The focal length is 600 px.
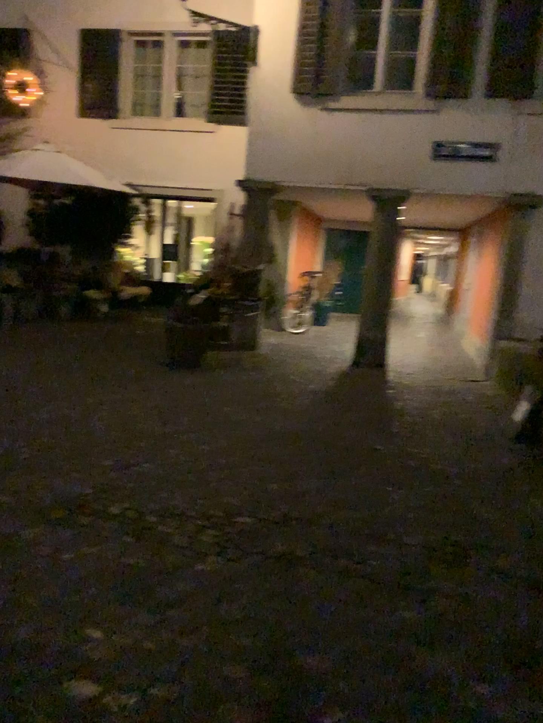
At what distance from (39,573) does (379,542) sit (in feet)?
5.13

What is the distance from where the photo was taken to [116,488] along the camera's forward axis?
318cm

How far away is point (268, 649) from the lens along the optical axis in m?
2.03

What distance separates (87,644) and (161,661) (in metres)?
0.25

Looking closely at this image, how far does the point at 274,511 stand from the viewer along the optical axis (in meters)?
3.16

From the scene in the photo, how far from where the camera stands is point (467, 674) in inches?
79.6

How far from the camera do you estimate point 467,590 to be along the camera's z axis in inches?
101

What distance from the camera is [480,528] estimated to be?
3.24m

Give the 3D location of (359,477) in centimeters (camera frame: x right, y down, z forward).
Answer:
(57, 79, 382)

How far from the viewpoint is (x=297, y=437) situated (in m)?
4.48

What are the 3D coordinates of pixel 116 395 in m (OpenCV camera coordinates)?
(-1.29, 0.35, 4.99)

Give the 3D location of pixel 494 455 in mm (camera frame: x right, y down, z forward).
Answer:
(1721, 777, 4582)

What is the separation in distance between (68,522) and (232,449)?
1.47 meters

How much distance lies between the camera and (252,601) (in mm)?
2303

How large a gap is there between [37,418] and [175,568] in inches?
84.6

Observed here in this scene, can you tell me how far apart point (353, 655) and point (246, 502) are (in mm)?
1262

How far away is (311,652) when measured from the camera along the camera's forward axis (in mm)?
2037
